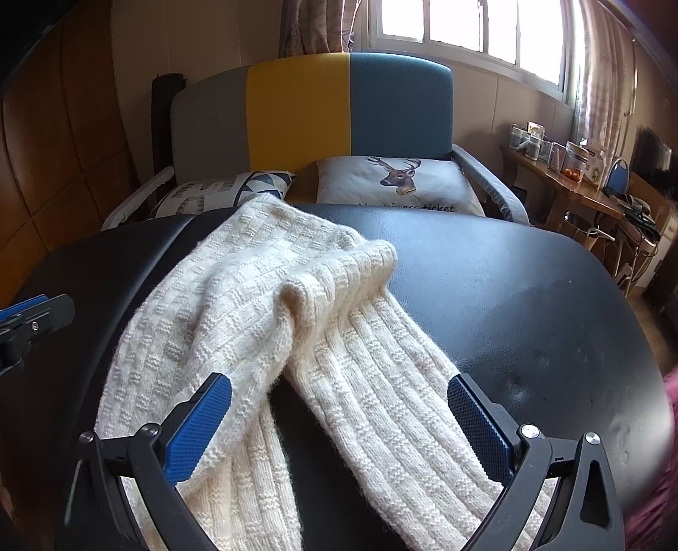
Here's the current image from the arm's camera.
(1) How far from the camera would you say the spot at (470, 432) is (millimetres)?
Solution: approximately 85 millimetres
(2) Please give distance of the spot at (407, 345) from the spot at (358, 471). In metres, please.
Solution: approximately 0.12 metres
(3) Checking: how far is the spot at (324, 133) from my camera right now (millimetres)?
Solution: approximately 798 millimetres
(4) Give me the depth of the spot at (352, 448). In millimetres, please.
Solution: approximately 175 millimetres
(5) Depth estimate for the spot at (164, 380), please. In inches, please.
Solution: approximately 8 inches
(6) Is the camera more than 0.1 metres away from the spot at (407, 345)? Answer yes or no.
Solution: yes
